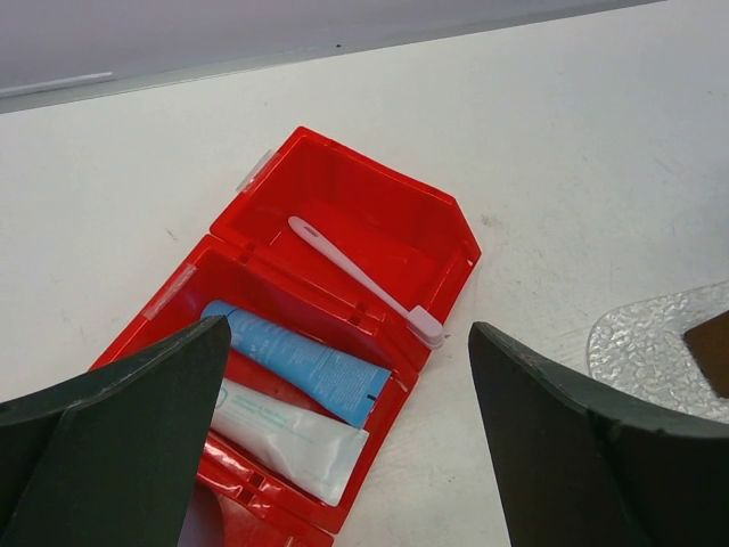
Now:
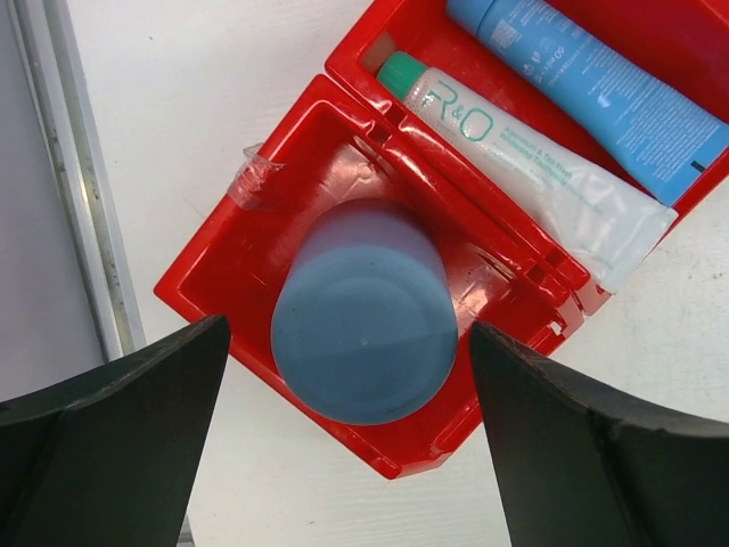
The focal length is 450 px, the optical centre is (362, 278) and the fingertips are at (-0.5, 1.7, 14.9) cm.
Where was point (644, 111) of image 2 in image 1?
[327, 368]
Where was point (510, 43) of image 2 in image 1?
[238, 342]
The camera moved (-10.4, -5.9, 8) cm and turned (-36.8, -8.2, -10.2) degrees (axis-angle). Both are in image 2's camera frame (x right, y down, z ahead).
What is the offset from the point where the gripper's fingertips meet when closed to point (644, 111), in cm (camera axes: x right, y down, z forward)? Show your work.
In image 1: (327, 368)
Lens distortion: small
Corrected for the turn = (327, 368) rotated by (36.8, 8.2, 10.2) degrees = (405, 62)
Disparity in x = 405 - 644 = -239 px
Pixels from centre = 405 - 362 = 43 px
Depth = (focal length * move right - pixels from centre * move ahead) / disparity = (450 * (-10.4) - 43 * 8) / (-239) = (-4680 - 344) / (-239) = -5024 / (-239) = 21.0 cm
Right of the camera: about 13.4 cm
Down from the camera: about -7.9 cm
Offset = (right, down, depth) - fingertips = (13.4, -7.9, 21.0) - (-0.5, 1.7, 14.9) = (13.9, -9.6, 6.1) cm
Between the fingers? no
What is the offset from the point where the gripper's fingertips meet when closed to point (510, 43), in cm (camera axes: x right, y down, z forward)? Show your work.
In image 1: (238, 342)
Lens distortion: small
Corrected for the turn = (238, 342) rotated by (36.8, 8.2, 10.2) degrees = (313, 14)
Disparity in x = 313 - 510 = -197 px
Pixels from centre = 313 - 362 = -49 px
Depth = (focal length * move right - pixels from centre * move ahead) / disparity = (450 * (-10.4) - (-49) * 8) / (-197) = (-4680 - (-392)) / (-197) = -4288 / (-197) = 21.8 cm
Right of the camera: about 7.3 cm
Down from the camera: about -11.5 cm
Offset = (right, down, depth) - fingertips = (7.3, -11.5, 21.8) - (-0.5, 1.7, 14.9) = (7.8, -13.2, 6.9) cm
Between the fingers? no
